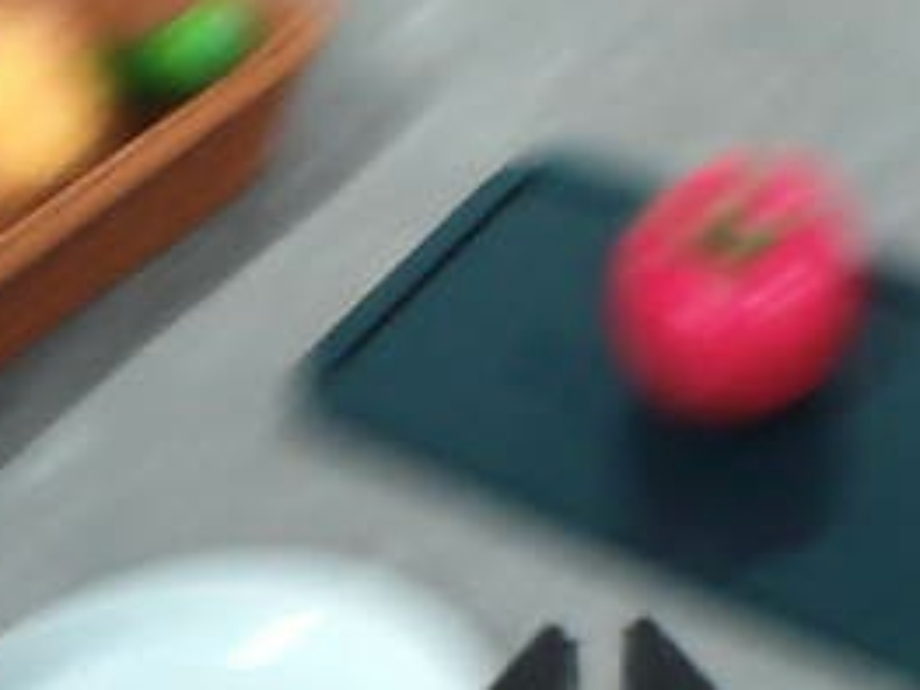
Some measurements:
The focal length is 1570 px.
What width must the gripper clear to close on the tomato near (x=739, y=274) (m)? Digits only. 0.084
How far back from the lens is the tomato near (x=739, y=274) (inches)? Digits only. 18.8
